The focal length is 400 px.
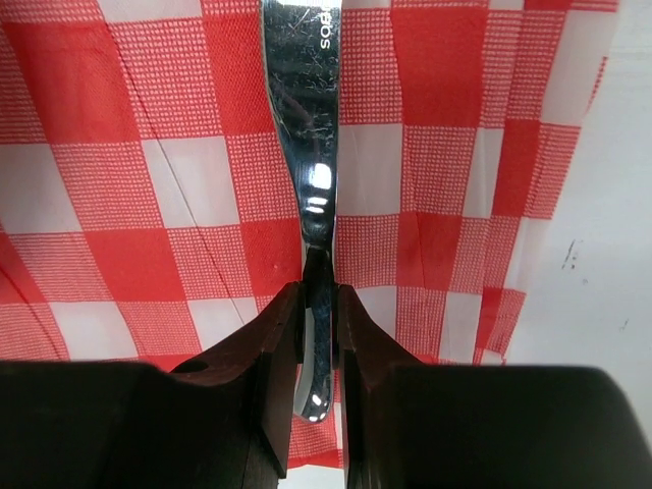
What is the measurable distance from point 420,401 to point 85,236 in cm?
14.7

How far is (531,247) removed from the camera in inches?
6.23

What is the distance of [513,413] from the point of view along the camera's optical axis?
31 mm

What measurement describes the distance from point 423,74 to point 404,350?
0.273ft

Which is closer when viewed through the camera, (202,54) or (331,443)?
(202,54)

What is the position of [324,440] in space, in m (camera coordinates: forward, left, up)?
(0.202, 0.005, -0.101)

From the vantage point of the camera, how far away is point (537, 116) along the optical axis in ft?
0.424

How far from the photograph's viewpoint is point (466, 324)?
164 mm

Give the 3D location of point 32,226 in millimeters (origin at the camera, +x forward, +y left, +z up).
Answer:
(138, 106, 5)

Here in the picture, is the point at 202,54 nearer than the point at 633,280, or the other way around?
the point at 202,54

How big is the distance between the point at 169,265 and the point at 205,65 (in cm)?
7.3

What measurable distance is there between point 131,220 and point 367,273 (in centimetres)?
8.7

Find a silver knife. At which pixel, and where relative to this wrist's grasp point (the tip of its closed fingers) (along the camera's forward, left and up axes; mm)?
[306,132], offset (-33, 3, 51)

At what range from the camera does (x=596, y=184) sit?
0.149 metres

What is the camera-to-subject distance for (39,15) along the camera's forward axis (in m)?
0.107

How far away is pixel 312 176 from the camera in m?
0.123

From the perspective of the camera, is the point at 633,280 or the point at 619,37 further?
the point at 633,280

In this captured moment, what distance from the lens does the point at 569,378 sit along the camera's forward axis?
0.033 m
